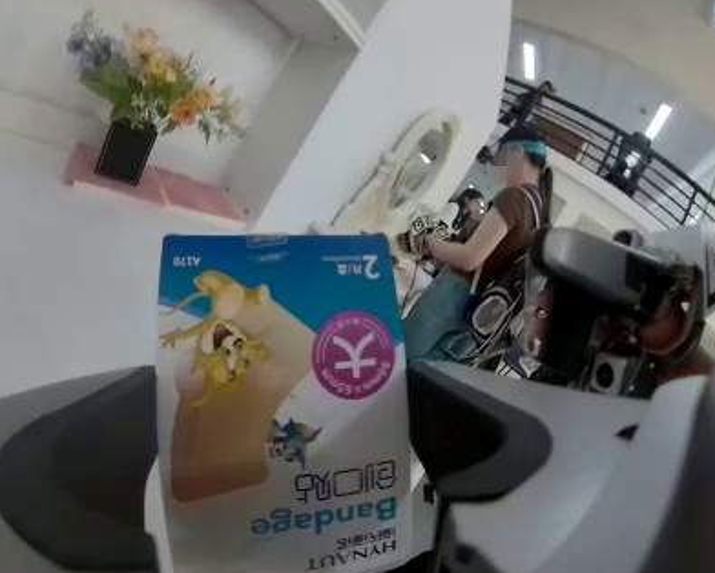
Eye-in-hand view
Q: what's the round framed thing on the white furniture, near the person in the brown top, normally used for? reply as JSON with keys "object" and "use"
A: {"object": "mirror", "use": "looking at your reflection"}
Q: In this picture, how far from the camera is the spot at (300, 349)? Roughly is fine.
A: 4 inches.
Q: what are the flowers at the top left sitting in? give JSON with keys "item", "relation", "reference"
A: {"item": "flowers", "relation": "in", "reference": "black vase"}
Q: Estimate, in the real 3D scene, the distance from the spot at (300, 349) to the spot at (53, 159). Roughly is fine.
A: Around 24 inches.
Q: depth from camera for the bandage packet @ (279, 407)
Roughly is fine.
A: It's 3 inches away.
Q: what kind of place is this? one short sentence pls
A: It's a bright indoor space with white walls and a railed upper level.
